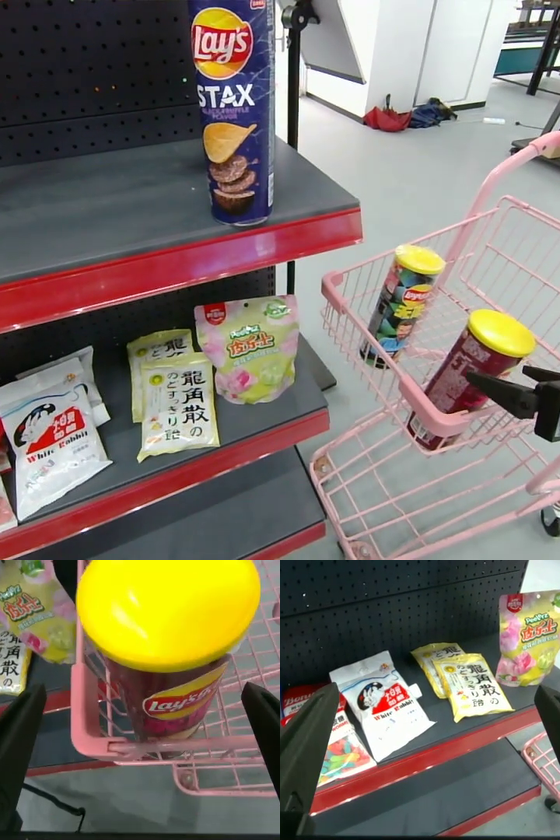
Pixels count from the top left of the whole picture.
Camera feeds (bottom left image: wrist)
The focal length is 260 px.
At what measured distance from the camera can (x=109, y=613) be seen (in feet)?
0.304

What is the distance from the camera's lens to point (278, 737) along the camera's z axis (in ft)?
0.322

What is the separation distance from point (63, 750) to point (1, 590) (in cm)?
59.5

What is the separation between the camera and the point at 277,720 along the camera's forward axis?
0.099 m

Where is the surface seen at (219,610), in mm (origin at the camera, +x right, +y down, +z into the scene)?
(26, -30, 88)

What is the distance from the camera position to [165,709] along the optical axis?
0.430 ft

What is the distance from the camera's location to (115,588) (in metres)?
0.093

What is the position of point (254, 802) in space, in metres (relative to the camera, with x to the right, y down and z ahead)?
(0.318, 0.286, 0.749)

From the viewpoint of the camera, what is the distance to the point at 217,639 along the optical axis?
0.290 feet

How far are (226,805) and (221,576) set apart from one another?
2.590ft

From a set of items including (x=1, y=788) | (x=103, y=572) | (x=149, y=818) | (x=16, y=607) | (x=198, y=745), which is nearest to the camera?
(x=1, y=788)

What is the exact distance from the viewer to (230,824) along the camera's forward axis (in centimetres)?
74.7

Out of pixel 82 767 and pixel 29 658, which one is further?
pixel 82 767

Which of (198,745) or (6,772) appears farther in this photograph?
(198,745)

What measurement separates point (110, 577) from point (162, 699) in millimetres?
56

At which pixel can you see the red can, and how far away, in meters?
(166,630), 0.089 meters

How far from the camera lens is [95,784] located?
887mm

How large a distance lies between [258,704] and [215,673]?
21mm
